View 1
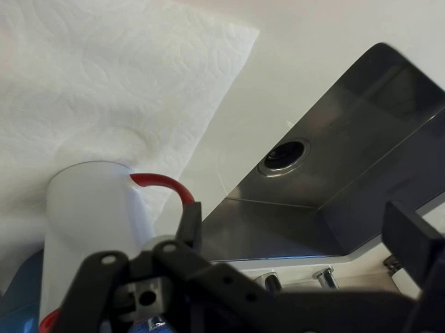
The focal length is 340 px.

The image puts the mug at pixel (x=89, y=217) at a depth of 22.9cm.
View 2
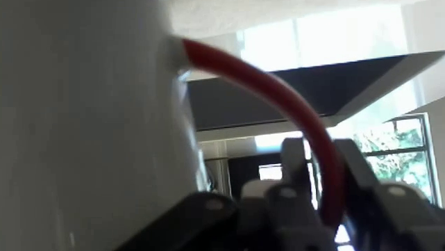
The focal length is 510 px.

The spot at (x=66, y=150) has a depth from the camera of 12.3cm.
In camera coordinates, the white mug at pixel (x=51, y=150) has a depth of 12.2cm.
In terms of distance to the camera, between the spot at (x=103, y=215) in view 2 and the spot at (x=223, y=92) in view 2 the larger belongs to the spot at (x=223, y=92) in view 2.
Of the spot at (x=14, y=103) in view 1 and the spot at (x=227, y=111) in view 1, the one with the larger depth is the spot at (x=227, y=111) in view 1.
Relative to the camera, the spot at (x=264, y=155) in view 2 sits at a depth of 171.9cm.
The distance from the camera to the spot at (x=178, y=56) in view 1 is 21.7cm.
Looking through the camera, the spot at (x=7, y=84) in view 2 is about 12.4cm away.
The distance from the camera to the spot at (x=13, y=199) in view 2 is 12.0cm.
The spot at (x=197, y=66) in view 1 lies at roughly 22.7cm from the camera.
